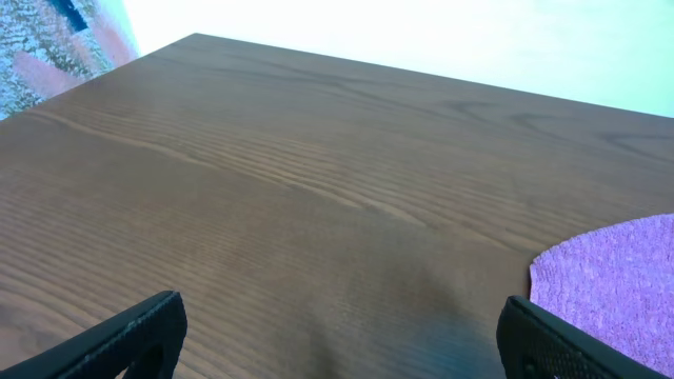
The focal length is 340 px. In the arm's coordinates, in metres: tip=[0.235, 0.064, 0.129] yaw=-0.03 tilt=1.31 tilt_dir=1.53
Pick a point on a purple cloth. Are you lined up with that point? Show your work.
Purple cloth: pixel (621, 278)
Going straight down, the gripper lands: below the image
Error right in the image ≈ 0.239 m
Error up in the image ≈ 0.114 m
Image right, in the arm's axes = (cos(yaw), sin(yaw)) = (cos(-0.03), sin(-0.03)) = (1.000, -0.030)
Image up, in the arm's axes = (-sin(yaw), cos(yaw)) = (0.030, 1.000)
Move = error right × image right + error up × image up = 0.239 × (1.000, -0.030) + 0.114 × (0.030, 1.000) = (0.242, 0.107) m
Target = tip + move = (0.235, 0.064) + (0.242, 0.107) = (0.477, 0.171) m
Distance to move = √(0.242² + 0.107²) = 0.265 m
Lined up (within 0.02 m)? 0.265 ≥ 0.02, so no
